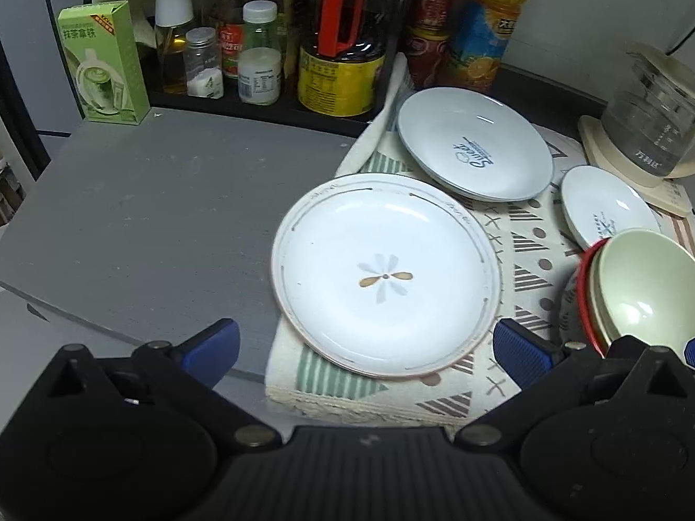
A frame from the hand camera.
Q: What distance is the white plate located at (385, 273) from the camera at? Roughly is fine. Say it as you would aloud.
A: fourteen inches
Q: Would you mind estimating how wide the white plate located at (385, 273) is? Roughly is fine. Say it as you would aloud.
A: eight inches
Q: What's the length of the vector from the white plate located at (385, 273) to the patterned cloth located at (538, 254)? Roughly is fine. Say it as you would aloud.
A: seven inches
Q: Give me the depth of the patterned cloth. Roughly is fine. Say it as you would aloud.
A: sixteen inches
